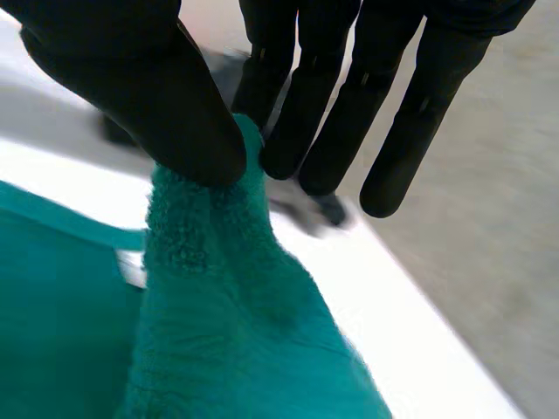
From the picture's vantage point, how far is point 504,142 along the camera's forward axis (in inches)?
22.55

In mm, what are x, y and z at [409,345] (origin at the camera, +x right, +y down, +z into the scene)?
(163, 170, 419)

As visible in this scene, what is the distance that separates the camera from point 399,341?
0.41 meters

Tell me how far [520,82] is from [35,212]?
70.5 cm

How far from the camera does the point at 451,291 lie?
584 millimetres

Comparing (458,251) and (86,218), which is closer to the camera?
(86,218)

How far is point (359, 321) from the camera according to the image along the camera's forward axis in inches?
15.10

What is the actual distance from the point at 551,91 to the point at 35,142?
70.0cm

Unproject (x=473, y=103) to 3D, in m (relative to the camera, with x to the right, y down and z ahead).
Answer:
(0.359, -0.188, 0.621)

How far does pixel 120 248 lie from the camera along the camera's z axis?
0.851 ft

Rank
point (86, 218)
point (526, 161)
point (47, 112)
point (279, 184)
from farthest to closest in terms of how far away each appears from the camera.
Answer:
point (526, 161) > point (279, 184) > point (47, 112) > point (86, 218)

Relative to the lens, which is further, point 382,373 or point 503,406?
point 503,406

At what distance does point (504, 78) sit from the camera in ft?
1.95

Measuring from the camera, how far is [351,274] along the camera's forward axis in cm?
47.1

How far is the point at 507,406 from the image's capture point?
0.48 metres

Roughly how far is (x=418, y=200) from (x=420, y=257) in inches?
4.31

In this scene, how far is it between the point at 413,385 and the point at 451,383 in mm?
100

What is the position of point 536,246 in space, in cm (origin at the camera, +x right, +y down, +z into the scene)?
(39.3, 6.0, 51.4)

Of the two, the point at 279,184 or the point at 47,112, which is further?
the point at 279,184

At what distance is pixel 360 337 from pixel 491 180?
1.296ft

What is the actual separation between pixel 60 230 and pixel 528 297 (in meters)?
0.60

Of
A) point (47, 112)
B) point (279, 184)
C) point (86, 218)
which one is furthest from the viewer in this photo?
point (279, 184)

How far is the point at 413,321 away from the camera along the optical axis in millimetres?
488
